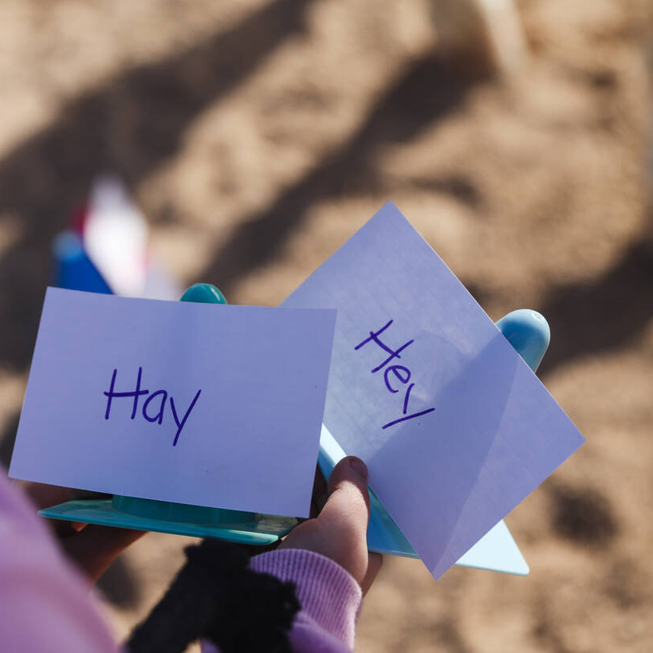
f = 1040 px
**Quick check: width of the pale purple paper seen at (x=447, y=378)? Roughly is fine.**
Width-wise, the pale purple paper seen at (x=447, y=378) comes in at 9 cm.

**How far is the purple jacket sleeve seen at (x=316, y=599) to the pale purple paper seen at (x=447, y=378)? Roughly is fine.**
The distance of the purple jacket sleeve seen at (x=316, y=599) from the pale purple paper seen at (x=447, y=378) is about 11 cm.

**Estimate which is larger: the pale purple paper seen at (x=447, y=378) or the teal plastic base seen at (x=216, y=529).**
By real-world size, the winner out of the pale purple paper seen at (x=447, y=378) and the teal plastic base seen at (x=216, y=529) is the pale purple paper.

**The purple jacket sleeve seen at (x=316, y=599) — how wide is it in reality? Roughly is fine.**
From the image, the width of the purple jacket sleeve seen at (x=316, y=599) is estimated at 7 cm.

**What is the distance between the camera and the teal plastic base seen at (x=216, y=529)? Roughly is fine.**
Along the camera's viewing axis, the teal plastic base seen at (x=216, y=529) is 45 cm out.

